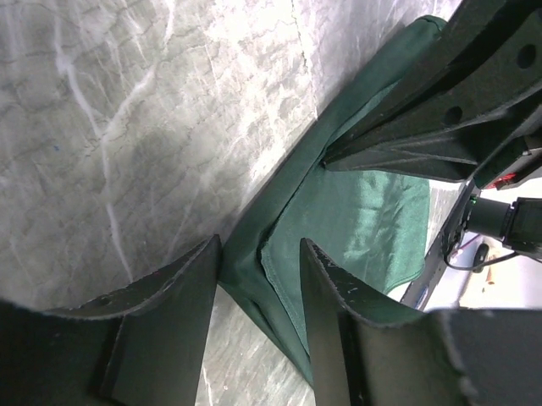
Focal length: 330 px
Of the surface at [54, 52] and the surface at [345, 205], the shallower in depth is the surface at [54, 52].
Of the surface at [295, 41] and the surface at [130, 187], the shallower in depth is the surface at [130, 187].
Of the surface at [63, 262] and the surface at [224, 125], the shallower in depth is the surface at [63, 262].
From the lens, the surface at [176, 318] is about 89 mm away.
